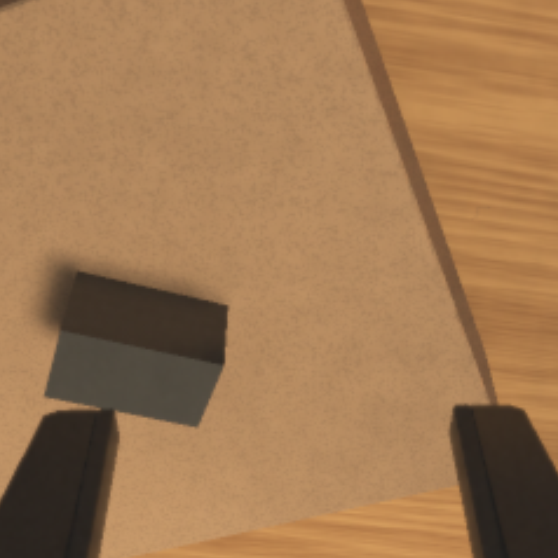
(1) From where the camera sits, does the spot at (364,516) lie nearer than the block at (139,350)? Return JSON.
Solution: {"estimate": false}
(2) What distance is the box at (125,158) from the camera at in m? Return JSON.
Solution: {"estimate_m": 0.217}
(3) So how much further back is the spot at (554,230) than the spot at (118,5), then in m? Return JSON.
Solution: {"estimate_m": 0.118}
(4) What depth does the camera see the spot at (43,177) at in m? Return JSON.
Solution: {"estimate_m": 0.221}
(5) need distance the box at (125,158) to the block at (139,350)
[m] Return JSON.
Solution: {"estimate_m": 0.051}
